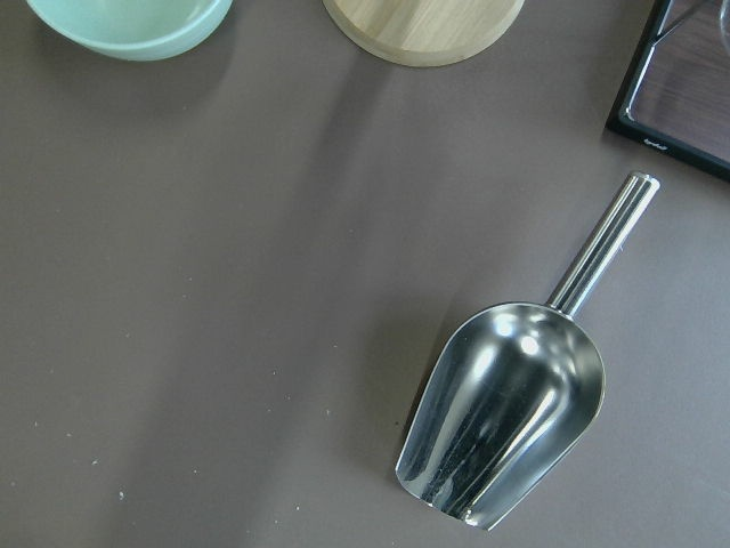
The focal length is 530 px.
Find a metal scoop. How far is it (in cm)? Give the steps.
Location: (513, 393)
Edges: (495, 306), (603, 390)
Size in pixels = sqrt((603 - 495)^2 + (390 - 306)^2) = 137 px
Physical size ≈ 7.9 cm
Depth = focal length * physical size / size in pixels = 530 * 7.9 / 137 = 30.6 cm
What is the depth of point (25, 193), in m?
0.351
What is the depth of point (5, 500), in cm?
33.6
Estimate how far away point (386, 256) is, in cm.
35.4
